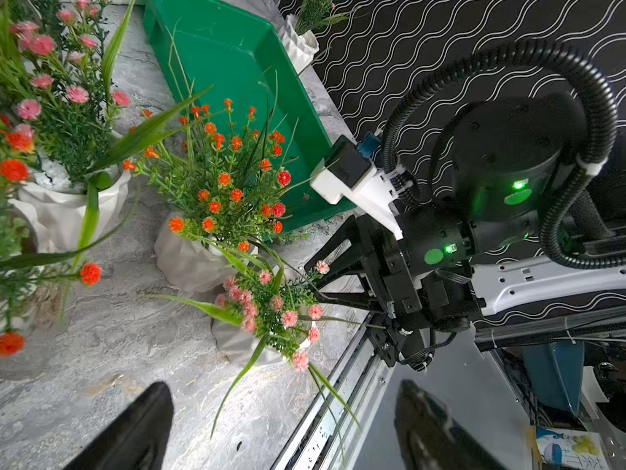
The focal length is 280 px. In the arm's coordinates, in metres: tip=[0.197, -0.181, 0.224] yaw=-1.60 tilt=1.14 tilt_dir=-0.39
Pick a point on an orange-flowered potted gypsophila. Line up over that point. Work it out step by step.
Orange-flowered potted gypsophila: at (225, 185)
Where the gripper would land: (132, 417)
Offset right in the picture ~ -0.007 m (measured in the arm's xy plane; from this camera angle, the point appears right of the landing spot)
Offset up in the picture ~ 0.130 m
Picture right, in the arm's axes = (cos(yaw), sin(yaw)) = (cos(-1.60), sin(-1.60)) = (-0.029, -1.000)
Picture up, in the arm's axes = (-sin(yaw), cos(yaw)) = (1.000, -0.029)
Move = offset right * picture right + offset up * picture up = -0.007 * (-0.029, -1.000) + 0.130 * (1.000, -0.029) = (0.130, 0.003) m
Goal = tip + move = (0.197, -0.181) + (0.130, 0.003) = (0.327, -0.178) m
Distance to move = sqrt(0.130**2 + 0.003**2) = 0.130 m
Lined up already (within 0.02 m)? 0.130 >= 0.02, so no
